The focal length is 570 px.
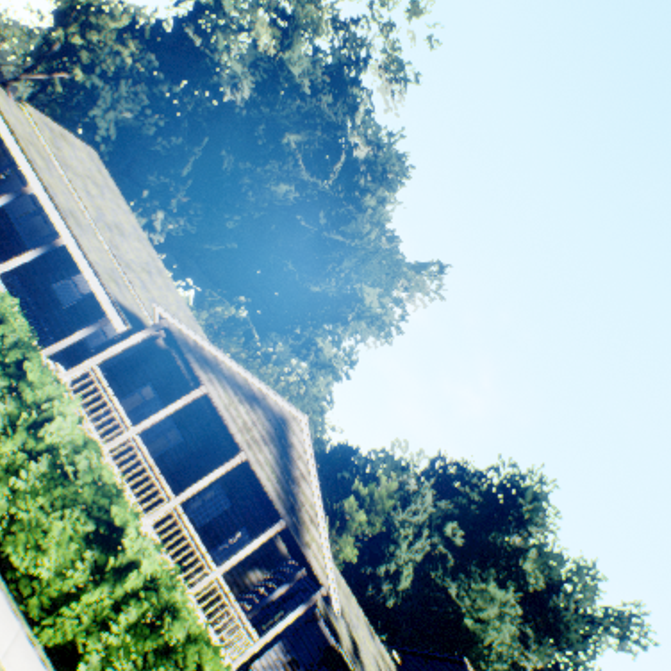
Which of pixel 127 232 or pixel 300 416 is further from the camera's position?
pixel 127 232

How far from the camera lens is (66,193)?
21086 mm

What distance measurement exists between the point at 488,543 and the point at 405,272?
24450 mm

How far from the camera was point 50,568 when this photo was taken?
8.14 metres

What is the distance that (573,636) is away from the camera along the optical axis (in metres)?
46.7

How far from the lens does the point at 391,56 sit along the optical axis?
21.9 metres

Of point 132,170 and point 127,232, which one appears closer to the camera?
point 127,232

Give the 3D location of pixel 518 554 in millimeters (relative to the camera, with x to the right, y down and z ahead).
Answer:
(15397, 18070, 49658)

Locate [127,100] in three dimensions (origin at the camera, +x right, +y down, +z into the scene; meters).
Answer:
(-16.46, -18.72, 43.94)

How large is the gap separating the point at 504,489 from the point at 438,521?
9029mm

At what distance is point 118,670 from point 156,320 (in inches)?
517

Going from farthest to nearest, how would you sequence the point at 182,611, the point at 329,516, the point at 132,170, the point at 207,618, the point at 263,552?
the point at 132,170 > the point at 329,516 > the point at 263,552 > the point at 207,618 > the point at 182,611

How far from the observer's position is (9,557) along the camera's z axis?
816cm

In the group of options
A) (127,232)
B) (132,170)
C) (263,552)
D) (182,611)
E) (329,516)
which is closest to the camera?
(182,611)

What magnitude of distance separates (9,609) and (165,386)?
14784 mm

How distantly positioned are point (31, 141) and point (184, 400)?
10.8 meters

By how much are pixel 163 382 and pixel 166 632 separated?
14.5 m

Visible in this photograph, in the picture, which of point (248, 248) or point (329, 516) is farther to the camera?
point (248, 248)

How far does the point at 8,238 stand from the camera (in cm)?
2115

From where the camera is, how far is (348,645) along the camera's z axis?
26.3 metres

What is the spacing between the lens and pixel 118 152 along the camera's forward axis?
48426mm

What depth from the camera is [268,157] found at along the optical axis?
1986 inches

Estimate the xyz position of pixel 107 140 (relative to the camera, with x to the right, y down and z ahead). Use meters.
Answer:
(-19.70, -17.11, 48.43)
